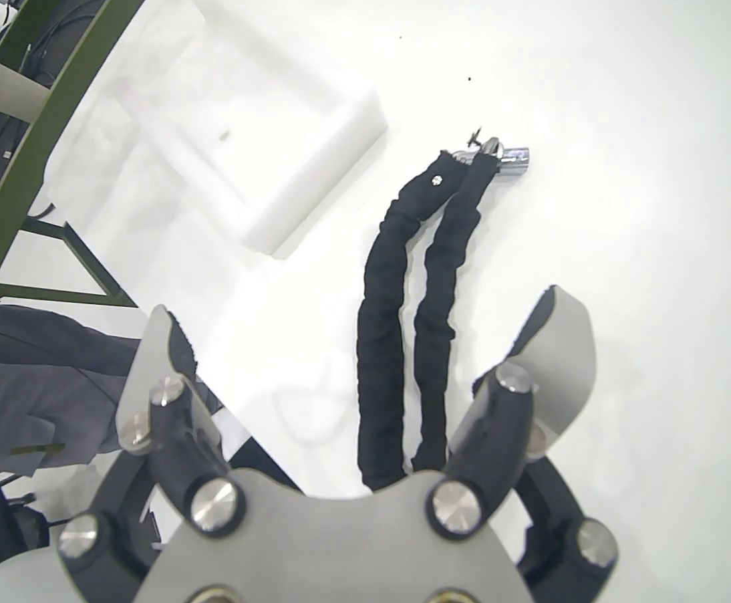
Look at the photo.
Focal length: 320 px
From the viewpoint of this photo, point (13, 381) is 533 mm away.
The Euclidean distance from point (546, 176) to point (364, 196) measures 140 mm.
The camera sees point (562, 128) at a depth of 240 mm.
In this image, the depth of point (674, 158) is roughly 221 mm.
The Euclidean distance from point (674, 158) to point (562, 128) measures 78 mm.
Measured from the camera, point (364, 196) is 275 mm away.
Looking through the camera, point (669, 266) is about 218 mm away.
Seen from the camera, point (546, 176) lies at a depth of 241 mm.
